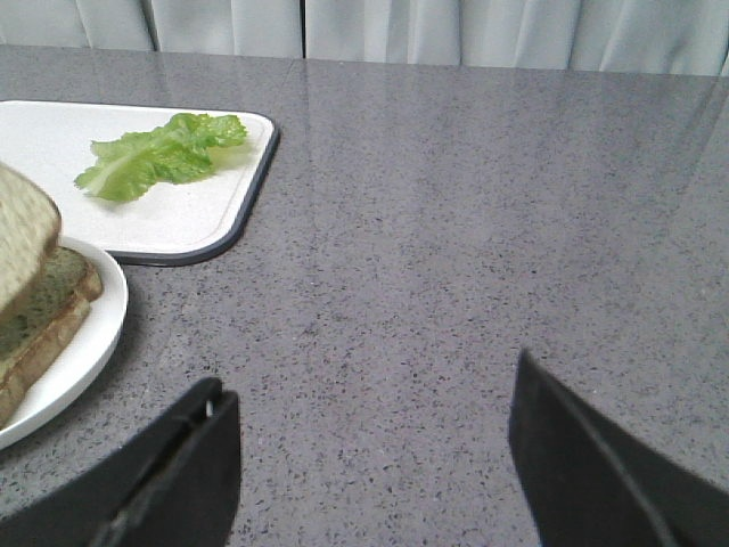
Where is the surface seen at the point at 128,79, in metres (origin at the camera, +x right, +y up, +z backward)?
(-0.274, 0.213, -0.665)

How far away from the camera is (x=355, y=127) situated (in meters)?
0.584

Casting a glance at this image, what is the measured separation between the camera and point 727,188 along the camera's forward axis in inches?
19.82

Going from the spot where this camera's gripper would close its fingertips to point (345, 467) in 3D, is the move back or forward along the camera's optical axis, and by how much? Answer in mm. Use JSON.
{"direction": "forward", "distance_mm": 165}

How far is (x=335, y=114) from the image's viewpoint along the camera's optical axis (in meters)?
0.605

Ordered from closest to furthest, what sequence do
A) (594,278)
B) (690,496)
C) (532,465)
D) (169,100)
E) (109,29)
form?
1. (690,496)
2. (532,465)
3. (594,278)
4. (169,100)
5. (109,29)

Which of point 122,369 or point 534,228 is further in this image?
point 534,228

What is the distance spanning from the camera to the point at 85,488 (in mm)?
75

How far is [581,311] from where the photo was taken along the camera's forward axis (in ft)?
1.227

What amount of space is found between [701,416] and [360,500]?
0.195 meters

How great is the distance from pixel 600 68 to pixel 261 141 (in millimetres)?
464

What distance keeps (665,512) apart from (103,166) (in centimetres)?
47.5

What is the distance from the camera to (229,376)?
1.064 ft

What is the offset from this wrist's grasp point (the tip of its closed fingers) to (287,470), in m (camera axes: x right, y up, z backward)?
(-0.039, -0.072, -0.163)

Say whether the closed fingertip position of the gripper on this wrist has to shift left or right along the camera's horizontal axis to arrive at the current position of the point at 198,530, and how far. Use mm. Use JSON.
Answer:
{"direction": "left", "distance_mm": 30}

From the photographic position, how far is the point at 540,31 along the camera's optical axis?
0.702 meters

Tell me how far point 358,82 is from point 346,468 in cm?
50.9

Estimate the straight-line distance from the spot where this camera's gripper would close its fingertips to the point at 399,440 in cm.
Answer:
19.0

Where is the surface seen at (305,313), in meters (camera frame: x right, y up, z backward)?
(-0.036, -0.035, -0.366)

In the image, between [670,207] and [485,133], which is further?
[485,133]

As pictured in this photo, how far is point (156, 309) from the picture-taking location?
366 millimetres

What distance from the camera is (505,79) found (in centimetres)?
69.8

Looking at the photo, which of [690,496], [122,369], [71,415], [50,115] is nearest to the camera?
[690,496]

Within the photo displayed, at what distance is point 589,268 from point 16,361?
0.368 meters

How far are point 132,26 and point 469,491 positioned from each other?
700mm

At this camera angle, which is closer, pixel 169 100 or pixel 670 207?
pixel 670 207

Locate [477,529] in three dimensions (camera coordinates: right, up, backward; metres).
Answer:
(0.054, -0.123, -0.260)
